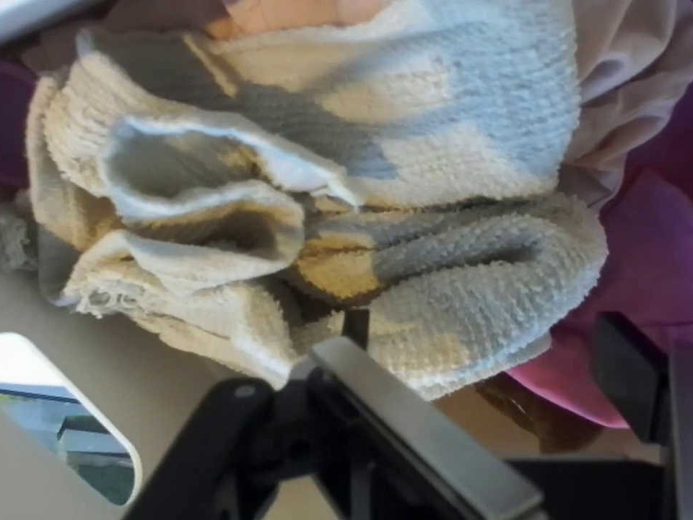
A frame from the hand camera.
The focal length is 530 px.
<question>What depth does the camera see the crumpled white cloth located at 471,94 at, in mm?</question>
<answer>about 146 millimeters</answer>
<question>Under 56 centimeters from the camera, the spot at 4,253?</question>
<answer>yes</answer>
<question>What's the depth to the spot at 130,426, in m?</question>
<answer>about 0.265 meters</answer>
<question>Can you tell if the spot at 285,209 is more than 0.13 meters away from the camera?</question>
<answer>yes</answer>
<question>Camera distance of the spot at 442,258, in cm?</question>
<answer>about 18.6 centimeters</answer>
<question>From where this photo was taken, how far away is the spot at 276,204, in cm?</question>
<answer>about 18.7 centimeters</answer>
